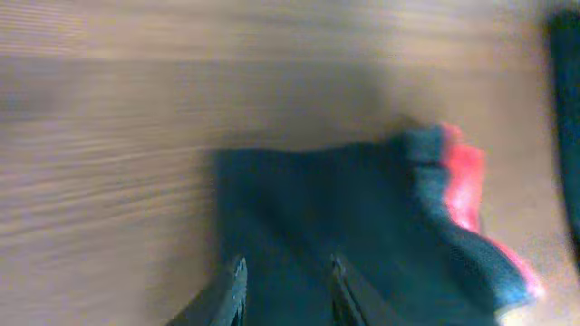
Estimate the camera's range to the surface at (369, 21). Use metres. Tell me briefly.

Somewhere near 0.308 metres.

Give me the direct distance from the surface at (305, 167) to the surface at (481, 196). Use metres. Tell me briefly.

0.244 metres

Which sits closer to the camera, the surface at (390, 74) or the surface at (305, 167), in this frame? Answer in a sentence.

The surface at (305, 167) sits closer.

